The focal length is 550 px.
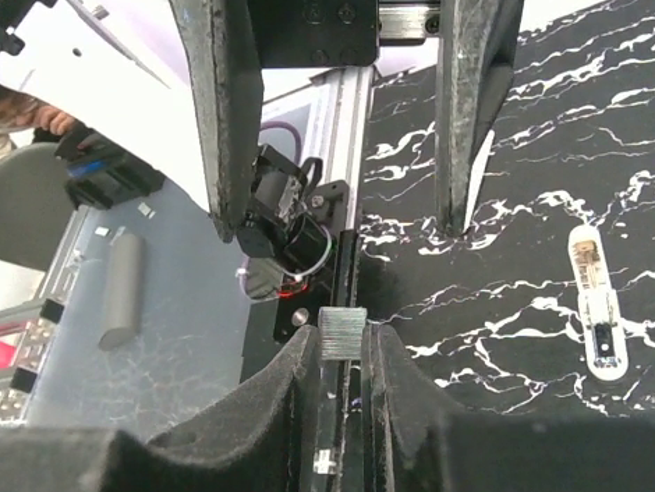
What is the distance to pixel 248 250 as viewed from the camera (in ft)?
1.765

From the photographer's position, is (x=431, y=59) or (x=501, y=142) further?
(x=431, y=59)

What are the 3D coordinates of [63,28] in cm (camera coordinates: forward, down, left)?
(41.4, -15.5, 18.8)

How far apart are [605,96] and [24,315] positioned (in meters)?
0.842

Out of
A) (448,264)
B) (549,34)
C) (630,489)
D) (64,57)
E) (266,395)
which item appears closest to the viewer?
(630,489)

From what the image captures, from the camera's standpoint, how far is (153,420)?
617 mm

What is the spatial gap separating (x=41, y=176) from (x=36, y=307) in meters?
0.465

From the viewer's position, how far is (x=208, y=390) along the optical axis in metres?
0.598

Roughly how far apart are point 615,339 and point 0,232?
50.46 inches

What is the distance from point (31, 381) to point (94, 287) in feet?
0.497

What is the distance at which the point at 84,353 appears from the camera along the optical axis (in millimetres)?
758

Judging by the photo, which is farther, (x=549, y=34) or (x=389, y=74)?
(x=389, y=74)

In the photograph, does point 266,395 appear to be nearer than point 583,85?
Yes

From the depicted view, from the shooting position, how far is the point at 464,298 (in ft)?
1.585

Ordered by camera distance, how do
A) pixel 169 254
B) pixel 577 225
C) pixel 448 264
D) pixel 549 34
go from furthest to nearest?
pixel 169 254, pixel 549 34, pixel 448 264, pixel 577 225

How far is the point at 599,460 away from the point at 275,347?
1.828ft

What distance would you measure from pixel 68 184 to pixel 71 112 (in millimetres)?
491

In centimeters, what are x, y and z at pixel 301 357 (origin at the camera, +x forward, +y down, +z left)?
(11.2, 2.3, 0.5)

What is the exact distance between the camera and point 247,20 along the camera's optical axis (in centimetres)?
14.6

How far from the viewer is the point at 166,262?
76.7 cm

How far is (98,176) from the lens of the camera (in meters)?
0.864

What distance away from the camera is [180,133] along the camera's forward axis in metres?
0.459

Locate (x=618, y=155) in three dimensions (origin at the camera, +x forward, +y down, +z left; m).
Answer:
(0.475, -0.082, -0.261)
